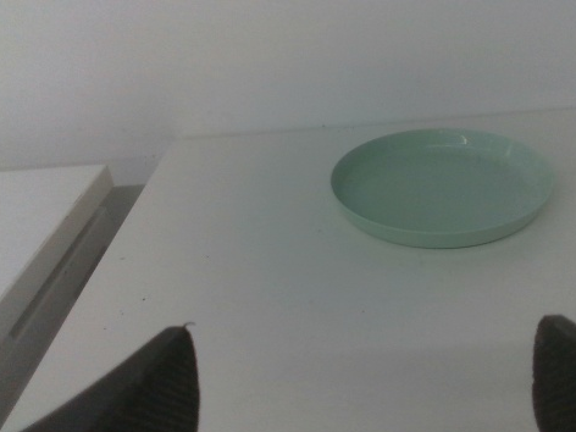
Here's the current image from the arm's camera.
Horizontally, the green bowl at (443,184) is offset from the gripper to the right.
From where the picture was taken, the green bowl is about 0.483m away.
